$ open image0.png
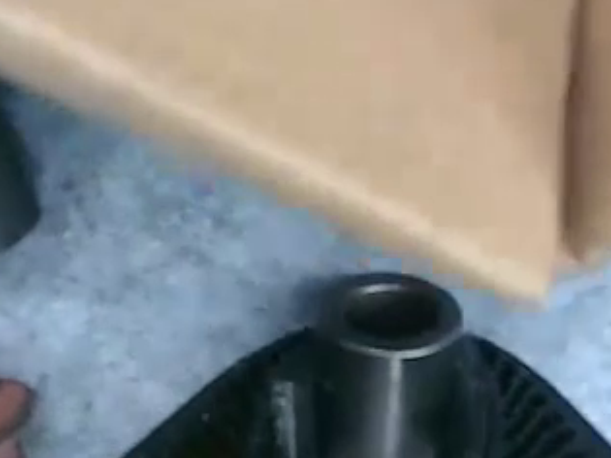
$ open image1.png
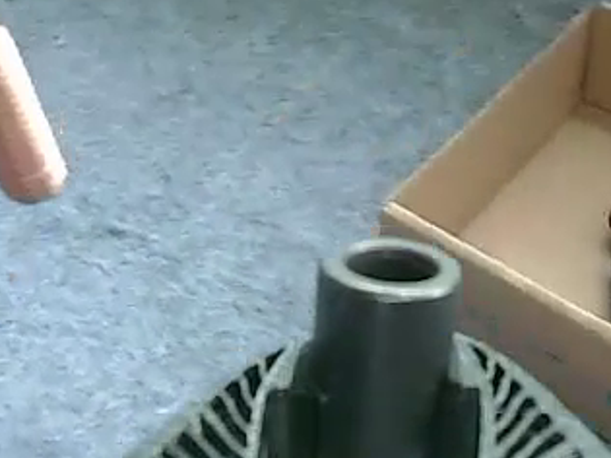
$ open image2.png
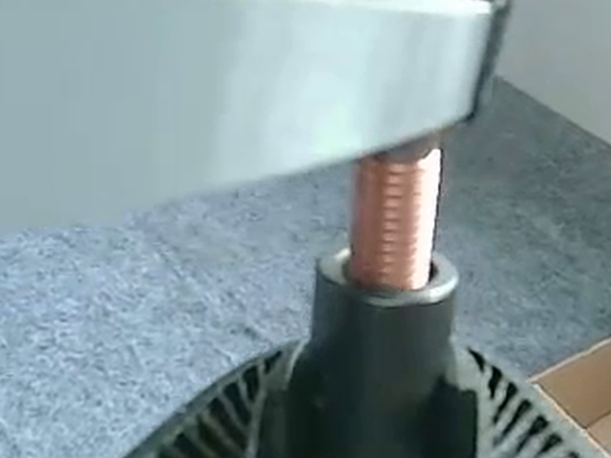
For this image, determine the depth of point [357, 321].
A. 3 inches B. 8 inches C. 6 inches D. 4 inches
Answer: D
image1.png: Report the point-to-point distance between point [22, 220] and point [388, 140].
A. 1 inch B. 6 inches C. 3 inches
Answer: B
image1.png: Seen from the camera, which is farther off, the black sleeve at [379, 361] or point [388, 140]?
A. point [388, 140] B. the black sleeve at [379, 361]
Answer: A
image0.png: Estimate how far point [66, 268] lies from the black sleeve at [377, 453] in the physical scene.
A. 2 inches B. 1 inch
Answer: A
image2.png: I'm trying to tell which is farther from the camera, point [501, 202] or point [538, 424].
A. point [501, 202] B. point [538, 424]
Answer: A
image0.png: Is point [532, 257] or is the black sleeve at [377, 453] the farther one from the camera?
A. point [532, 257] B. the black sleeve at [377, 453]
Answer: B
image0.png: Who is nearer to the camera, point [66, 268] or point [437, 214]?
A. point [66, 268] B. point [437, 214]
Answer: B
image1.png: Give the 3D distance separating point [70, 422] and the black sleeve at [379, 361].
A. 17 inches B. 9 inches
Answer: B
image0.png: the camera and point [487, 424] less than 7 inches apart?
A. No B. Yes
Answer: B
